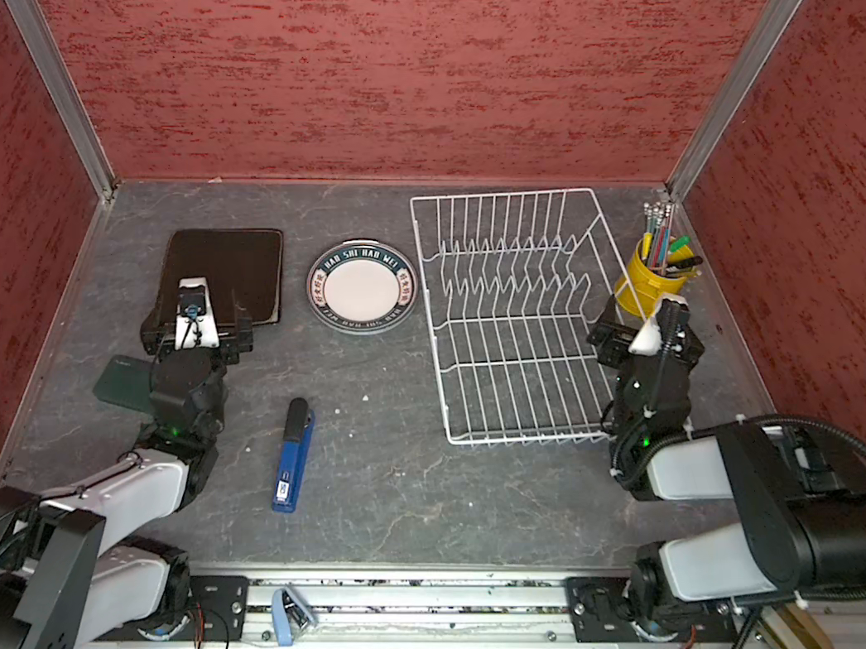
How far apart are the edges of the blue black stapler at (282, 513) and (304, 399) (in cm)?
15.4
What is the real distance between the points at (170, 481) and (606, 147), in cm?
101.5
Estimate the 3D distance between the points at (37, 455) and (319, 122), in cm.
73.1
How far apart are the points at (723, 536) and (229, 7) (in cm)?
95.6
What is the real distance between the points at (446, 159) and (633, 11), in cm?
42.9
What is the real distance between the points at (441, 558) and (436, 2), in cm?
82.5
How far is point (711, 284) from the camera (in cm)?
116.0
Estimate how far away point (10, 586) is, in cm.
44.3
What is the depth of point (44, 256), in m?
1.055
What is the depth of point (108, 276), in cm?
109.5
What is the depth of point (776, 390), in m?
0.998
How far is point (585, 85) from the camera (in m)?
1.100
